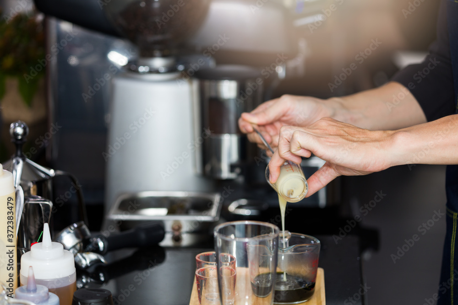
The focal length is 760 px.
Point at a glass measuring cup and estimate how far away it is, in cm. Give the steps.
Location: (290, 182)
Endpoints: (268, 165), (302, 199)
Apparent size = sqrt((302 - 268)**2 + (199 - 165)**2) = 48 px
Physical size ~ 5.8 cm
Distance = focal length * physical size / apparent size = 760 * 5.8 / 48 = 91.8 cm
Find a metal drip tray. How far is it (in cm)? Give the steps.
Location: (168, 210)
Endpoints: (110, 209), (220, 212)
Apparent size = sqrt((220 - 110)**2 + (212 - 209)**2) = 110 px
Physical size ~ 17.7 cm
Distance = focal length * physical size / apparent size = 760 * 17.7 / 110 = 122.3 cm
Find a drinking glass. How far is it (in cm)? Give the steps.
Location: (212, 259)
Endpoints: (195, 259), (235, 260)
Apparent size = sqrt((235 - 195)**2 + (260 - 259)**2) = 40 px
Physical size ~ 4.5 cm
Distance = focal length * physical size / apparent size = 760 * 4.5 / 40 = 85.5 cm
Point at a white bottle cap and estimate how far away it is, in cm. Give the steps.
Location: (48, 259)
Endpoints: (22, 255), (74, 263)
Apparent size = sqrt((74 - 22)**2 + (263 - 255)**2) = 53 px
Physical size ~ 5.5 cm
Distance = focal length * physical size / apparent size = 760 * 5.5 / 53 = 78.9 cm
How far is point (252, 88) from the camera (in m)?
1.270
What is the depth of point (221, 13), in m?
1.475
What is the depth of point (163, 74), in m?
1.307
